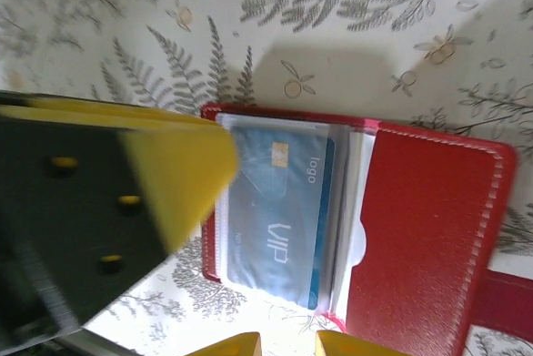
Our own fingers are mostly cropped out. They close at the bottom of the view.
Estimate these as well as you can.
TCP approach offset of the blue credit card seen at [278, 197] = 9.0 cm
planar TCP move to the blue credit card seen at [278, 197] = left 0.3 cm, up 0.6 cm
